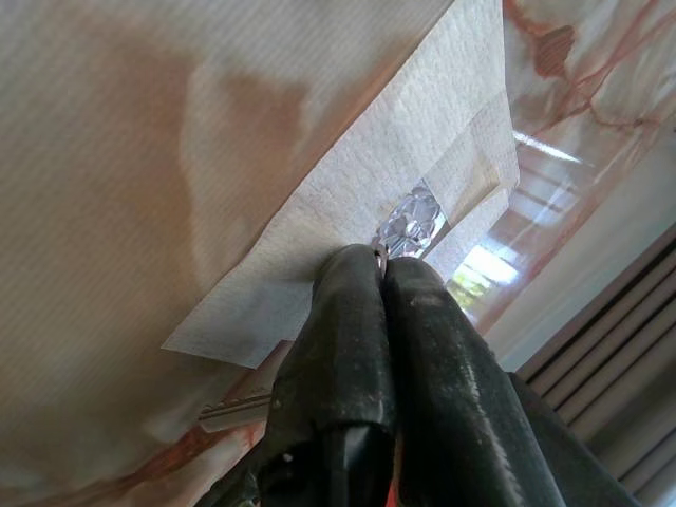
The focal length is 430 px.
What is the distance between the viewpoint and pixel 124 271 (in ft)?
0.24

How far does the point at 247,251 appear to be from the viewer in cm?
8.9

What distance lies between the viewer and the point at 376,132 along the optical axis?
0.302 ft

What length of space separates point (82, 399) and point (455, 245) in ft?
0.40

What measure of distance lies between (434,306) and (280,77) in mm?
48

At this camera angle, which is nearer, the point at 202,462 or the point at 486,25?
the point at 486,25

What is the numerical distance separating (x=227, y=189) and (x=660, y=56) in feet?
0.74

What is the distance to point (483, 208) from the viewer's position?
15.5cm

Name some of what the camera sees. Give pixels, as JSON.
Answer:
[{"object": "faceted clear hook", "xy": [412, 222]}]

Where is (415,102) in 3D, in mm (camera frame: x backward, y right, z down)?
(-94, 18, -33)

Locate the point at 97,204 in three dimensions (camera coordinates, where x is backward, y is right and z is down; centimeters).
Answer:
(-6.4, -3.6, -0.7)

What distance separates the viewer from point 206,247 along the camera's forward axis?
3.19 inches

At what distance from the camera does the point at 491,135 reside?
0.426ft

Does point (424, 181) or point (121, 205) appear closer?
point (121, 205)

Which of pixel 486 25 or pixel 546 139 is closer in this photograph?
pixel 486 25

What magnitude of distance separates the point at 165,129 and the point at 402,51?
4.9 cm

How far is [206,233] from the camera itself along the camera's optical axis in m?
0.08

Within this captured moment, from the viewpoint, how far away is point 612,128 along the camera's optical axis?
216 mm
